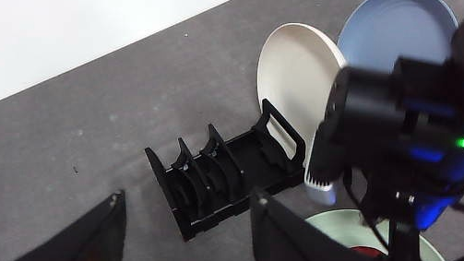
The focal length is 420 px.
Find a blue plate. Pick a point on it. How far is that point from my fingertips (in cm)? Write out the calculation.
Where the fingertips would meet: at (188, 203), depth ≈ 13.3 cm
Blue plate: at (406, 21), depth ≈ 59.2 cm
Ahead = object depth − fingertip depth = 59.2 − 13.3 = 45.9 cm
Right of the fingertips ≈ 30.6 cm
Down from the fingertips ≈ -16.3 cm
Total distance = √(ahead² + right² + down²) = √(45.9² + 30.6² + (-16.3)²) = 57.5 cm
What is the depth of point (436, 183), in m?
0.301
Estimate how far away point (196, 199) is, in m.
0.592
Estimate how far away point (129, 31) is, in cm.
90.9
